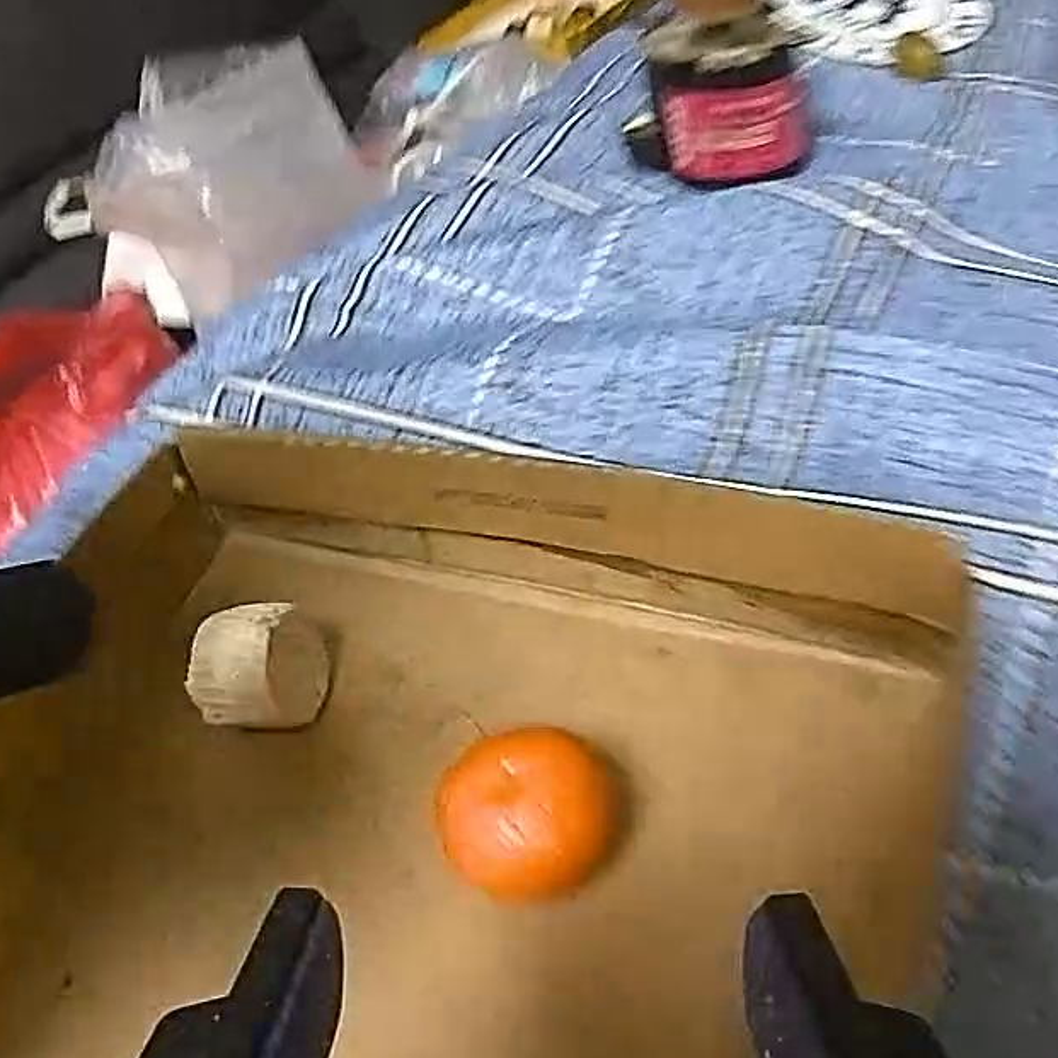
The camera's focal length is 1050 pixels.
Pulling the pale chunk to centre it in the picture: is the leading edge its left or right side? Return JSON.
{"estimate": "right"}
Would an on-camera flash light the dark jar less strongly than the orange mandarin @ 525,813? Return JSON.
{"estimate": "yes"}
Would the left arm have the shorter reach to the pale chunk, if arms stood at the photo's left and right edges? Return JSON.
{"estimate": "yes"}
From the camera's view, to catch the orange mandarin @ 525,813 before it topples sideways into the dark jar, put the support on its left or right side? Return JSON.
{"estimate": "right"}
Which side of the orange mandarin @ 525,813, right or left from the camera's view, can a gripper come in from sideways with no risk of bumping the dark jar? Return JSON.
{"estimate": "left"}
